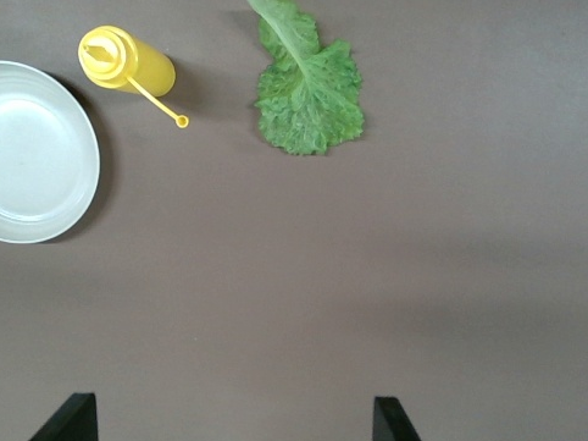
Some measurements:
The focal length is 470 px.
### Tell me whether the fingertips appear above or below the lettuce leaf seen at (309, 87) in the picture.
below

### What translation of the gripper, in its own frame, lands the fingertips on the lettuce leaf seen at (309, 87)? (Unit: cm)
right 5 cm / up 17 cm / forward 34 cm

